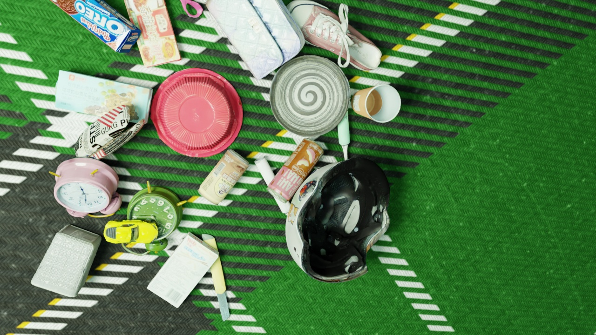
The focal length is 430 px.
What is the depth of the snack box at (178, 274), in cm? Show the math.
Opposite edges: (204, 242), (161, 298)
Physical span ≈ 16.0 cm
Span in pixels = √((204 - 161)² + (298 - 242)²) = 71 px
Distance = focal length · physical span / span in pixels = 430 · 16.0 / 71 = 96.9 cm
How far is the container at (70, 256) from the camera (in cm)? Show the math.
Opposite edges: (79, 227), (53, 292)
Physical span ≈ 14.5 cm
Span in pixels = √((79 - 53)² + (292 - 227)²) = 70 px
Distance = focal length · physical span / span in pixels = 430 · 14.5 / 70 = 89.1 cm
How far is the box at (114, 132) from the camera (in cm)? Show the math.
Opposite edges: (76, 156), (130, 115)
Physical span ≈ 13.5 cm
Span in pixels = √((130 - 76)² + (156 - 115)²) = 68 px
Distance = focal length · physical span / span in pixels = 430 · 13.5 / 68 = 85.4 cm
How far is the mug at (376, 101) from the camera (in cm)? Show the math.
Opposite edges: (351, 103), (400, 103)
Physical span ≈ 10.9 cm
Span in pixels = 400 - 351 = 49 px
Distance = focal length · physical span / span in pixels = 430 · 10.9 / 49 = 95.7 cm
